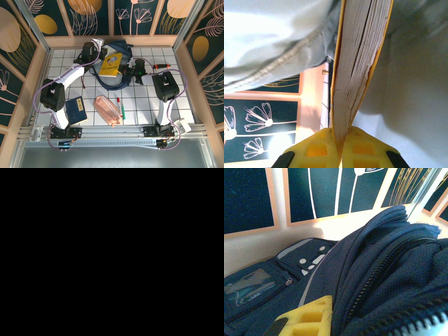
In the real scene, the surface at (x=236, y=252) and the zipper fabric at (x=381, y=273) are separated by fifteen inches, point to point.
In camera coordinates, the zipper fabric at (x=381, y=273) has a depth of three inches.
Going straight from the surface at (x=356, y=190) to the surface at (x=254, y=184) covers eleven inches.
